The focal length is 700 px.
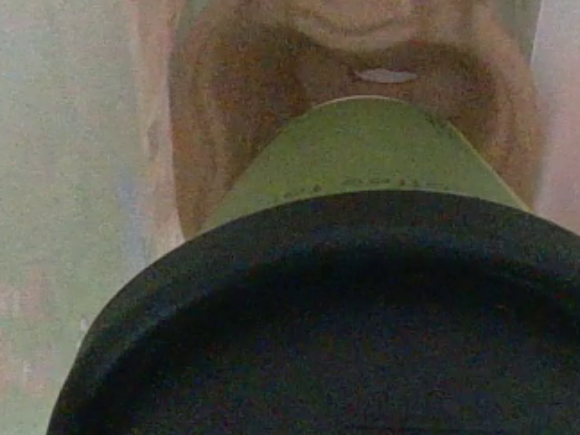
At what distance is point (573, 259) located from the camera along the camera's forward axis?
0.077 meters

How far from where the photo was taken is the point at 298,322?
7.9cm

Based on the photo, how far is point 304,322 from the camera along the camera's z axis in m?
0.078

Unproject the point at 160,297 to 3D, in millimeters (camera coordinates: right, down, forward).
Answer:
(-15, 9, 82)

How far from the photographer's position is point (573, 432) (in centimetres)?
6.6

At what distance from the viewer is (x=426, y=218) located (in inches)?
3.07

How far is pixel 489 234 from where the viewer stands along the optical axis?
0.077 metres

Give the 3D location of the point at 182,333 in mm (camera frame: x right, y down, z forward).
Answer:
(-12, 14, 84)

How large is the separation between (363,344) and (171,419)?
0.073ft

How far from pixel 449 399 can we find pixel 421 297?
0.58 inches

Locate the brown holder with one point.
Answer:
(340, 18)

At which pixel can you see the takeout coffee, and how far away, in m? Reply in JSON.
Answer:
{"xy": [376, 378], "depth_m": 0.070}

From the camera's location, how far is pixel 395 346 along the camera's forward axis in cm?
7.4

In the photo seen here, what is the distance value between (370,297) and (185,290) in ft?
0.069

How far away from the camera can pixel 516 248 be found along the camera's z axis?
0.076m

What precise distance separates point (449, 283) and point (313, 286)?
0.016 m
